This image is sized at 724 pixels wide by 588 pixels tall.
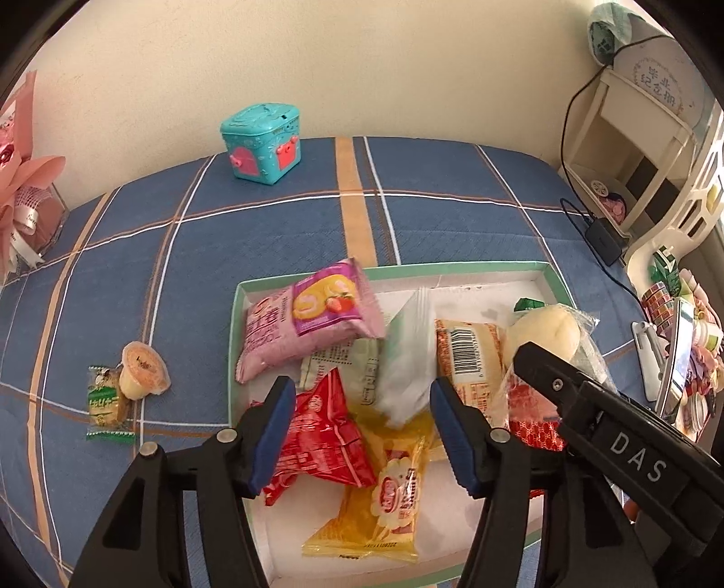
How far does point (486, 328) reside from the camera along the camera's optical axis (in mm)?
181

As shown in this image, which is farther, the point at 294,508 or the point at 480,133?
the point at 480,133

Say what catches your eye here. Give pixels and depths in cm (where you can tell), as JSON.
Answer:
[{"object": "phone stand", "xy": [647, 362]}, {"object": "pink cake-roll pack", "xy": [308, 317], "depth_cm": 15.2}, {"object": "teal toy box", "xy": [263, 143], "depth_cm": 24.6}, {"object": "cream shelf", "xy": [634, 149]}, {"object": "pink bouquet", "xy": [23, 195]}, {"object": "yellow pack", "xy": [385, 502], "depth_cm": 11.8}]

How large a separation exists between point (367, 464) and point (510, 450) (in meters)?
0.087

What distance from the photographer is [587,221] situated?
31.1cm

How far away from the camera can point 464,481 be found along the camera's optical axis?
67 millimetres

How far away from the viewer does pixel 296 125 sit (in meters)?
0.270

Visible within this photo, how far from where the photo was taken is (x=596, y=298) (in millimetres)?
253

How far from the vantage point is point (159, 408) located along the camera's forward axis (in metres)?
0.173

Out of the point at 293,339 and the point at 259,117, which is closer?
the point at 293,339

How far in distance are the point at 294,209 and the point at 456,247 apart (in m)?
0.172

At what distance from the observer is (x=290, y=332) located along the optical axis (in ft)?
0.503

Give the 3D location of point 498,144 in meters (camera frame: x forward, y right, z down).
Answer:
(0.411, 0.261, -0.316)

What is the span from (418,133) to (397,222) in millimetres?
247

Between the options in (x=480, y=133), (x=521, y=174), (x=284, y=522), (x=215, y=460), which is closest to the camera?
(x=215, y=460)

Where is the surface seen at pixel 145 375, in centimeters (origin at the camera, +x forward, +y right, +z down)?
(16.1, -16.4, 4.9)

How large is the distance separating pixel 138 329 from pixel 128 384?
0.234 ft

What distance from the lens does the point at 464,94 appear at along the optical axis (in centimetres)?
32.9
